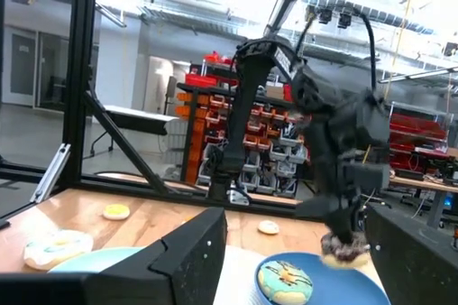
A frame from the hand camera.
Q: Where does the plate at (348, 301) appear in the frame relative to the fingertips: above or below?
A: Below.
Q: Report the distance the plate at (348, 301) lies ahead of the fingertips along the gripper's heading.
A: Approximately 23.5 centimetres.
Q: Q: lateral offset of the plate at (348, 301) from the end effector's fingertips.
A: Right by 10.9 centimetres.
